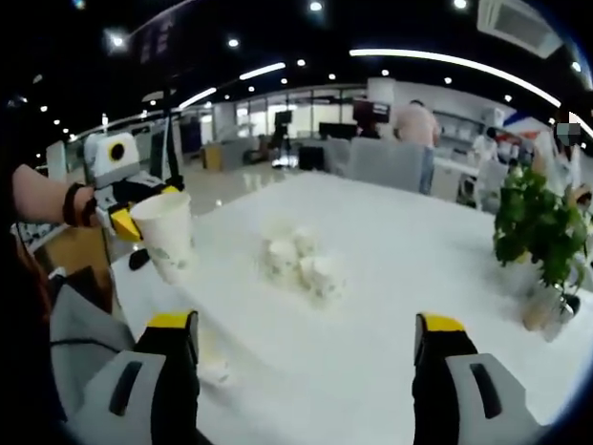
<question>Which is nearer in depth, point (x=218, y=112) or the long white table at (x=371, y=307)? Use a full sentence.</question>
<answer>Of point (x=218, y=112) and the long white table at (x=371, y=307), nearest the camera position is the long white table at (x=371, y=307).</answer>
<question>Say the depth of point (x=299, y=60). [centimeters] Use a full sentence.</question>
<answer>In camera coordinates, point (x=299, y=60) has a depth of 334.7 centimeters.</answer>
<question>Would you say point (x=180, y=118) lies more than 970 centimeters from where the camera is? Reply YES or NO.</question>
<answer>NO</answer>
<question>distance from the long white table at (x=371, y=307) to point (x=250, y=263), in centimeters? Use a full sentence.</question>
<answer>The straight-line distance between the long white table at (x=371, y=307) and point (x=250, y=263) is 29.9 centimeters.</answer>
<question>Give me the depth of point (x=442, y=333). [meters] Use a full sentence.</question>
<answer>The camera is separated from point (x=442, y=333) by 0.068 meters.</answer>
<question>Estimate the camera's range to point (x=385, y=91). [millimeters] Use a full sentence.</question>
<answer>Relative to the camera, point (x=385, y=91) sits at a depth of 3907 millimeters.</answer>
